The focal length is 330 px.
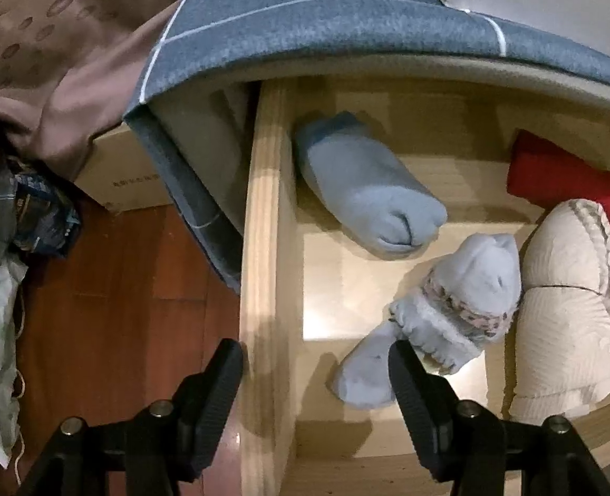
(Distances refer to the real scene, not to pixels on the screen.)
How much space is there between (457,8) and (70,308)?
78.9 centimetres

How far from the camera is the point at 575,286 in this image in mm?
136

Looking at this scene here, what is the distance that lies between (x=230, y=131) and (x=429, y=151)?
157 mm

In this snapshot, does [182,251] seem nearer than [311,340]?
No

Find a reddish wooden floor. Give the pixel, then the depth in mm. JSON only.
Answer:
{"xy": [108, 316], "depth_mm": 558}

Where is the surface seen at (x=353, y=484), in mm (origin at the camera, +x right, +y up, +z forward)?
(23, -116, 127)

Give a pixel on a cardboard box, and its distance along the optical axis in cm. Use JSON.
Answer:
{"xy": [125, 179], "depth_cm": 50.9}

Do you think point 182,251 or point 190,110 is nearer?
point 190,110

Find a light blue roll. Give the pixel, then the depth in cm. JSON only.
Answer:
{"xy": [366, 189], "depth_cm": 17.7}

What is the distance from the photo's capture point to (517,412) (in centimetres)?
14.4

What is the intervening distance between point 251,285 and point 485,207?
183mm

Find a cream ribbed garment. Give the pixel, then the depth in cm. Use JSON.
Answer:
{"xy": [568, 306], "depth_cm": 13.4}

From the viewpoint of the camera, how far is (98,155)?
43.0 cm

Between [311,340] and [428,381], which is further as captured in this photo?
[311,340]

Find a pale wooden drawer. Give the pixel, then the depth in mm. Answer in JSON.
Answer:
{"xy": [262, 263], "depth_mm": 140}

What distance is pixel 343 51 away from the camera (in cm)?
9.1

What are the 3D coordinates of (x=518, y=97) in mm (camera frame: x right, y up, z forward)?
(202, 146, 236)

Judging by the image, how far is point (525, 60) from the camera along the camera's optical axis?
0.084 m

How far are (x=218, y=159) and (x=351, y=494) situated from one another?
0.179 metres

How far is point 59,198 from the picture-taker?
558 millimetres

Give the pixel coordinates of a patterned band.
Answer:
(446, 300)

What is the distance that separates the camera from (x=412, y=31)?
84mm

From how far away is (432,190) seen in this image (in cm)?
22.4
